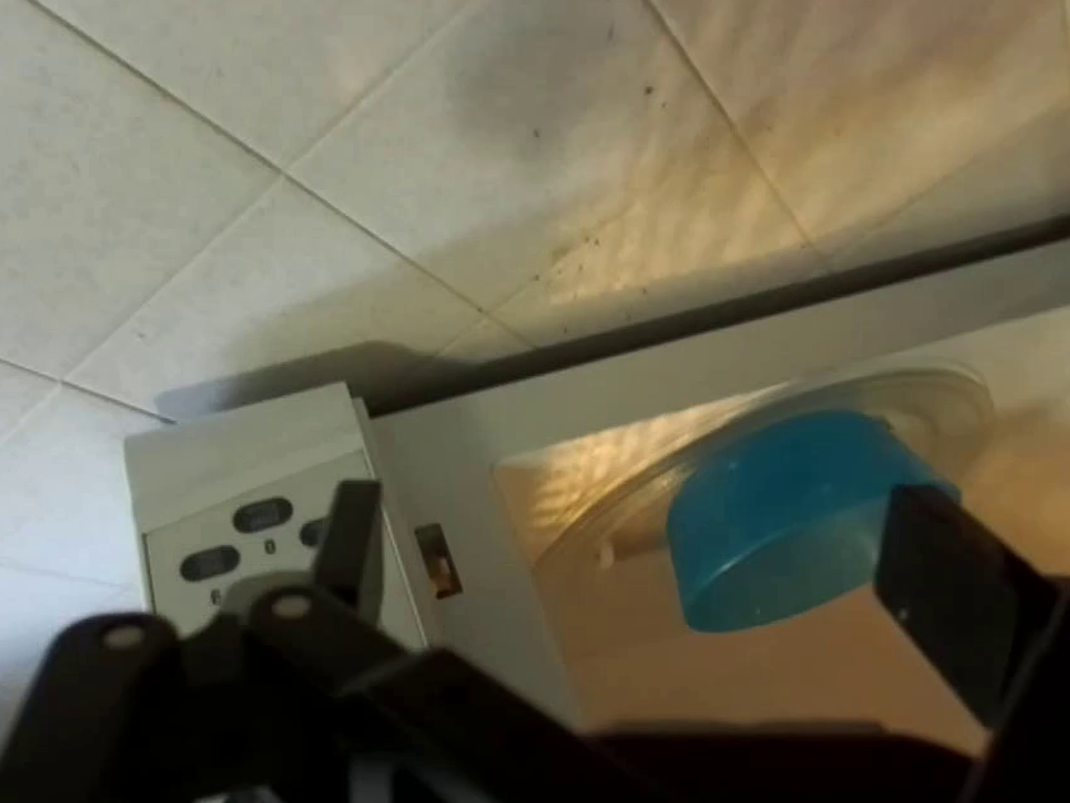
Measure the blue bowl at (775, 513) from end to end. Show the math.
Real span ≈ 10.2 cm
Edge pixels: (673, 567), (921, 459)
Span in pixels = √((921 − 673)² + (567 − 459)²) = 270 px
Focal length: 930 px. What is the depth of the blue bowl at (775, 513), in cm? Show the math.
Depth = focal length × real span ÷ span in pixels = 930 × 10.2 ÷ 270 = 35.1 cm
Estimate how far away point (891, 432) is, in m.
0.41
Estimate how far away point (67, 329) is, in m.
0.29
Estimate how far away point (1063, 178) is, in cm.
39.4
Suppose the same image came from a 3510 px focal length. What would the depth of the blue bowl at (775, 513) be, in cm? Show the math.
Depth = focal length × real span ÷ span in pixels = 3510 × 10.2 ÷ 270 = 132.6 cm
